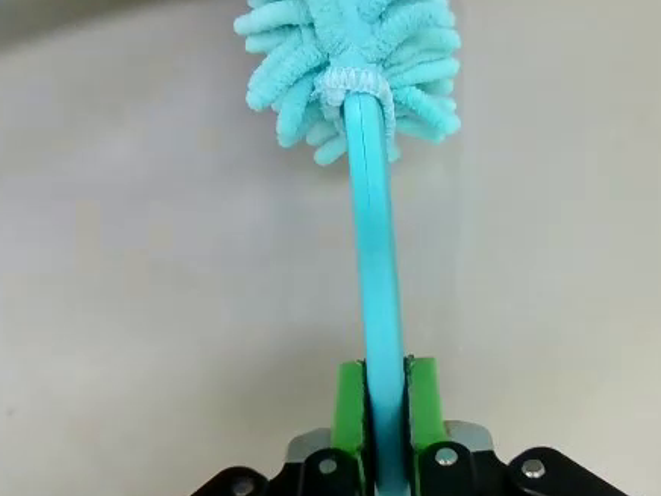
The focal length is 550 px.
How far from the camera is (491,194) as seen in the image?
0.993 feet

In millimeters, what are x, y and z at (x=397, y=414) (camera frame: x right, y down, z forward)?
(16, 41, 131)

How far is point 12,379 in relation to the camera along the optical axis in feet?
0.98

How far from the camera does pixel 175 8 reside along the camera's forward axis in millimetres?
295

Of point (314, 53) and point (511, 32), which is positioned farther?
point (511, 32)

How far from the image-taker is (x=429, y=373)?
135 mm

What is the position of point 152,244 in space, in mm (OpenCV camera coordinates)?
(-100, -1, 298)

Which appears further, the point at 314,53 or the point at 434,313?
the point at 434,313

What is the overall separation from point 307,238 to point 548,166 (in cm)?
14.7

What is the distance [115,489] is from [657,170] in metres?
0.40

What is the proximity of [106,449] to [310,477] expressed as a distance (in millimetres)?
252

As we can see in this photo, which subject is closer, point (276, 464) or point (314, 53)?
point (314, 53)

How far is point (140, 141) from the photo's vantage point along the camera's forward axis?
11.68 inches

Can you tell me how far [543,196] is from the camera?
0.996 ft

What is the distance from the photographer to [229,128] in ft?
0.98

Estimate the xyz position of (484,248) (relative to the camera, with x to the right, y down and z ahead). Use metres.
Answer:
(0.087, 0.000, 0.303)

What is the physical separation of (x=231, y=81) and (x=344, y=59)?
0.18 metres

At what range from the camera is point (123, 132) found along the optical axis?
0.30 metres

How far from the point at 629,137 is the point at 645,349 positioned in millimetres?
136

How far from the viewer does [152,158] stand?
0.30 metres

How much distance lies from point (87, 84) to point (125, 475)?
9.29 inches
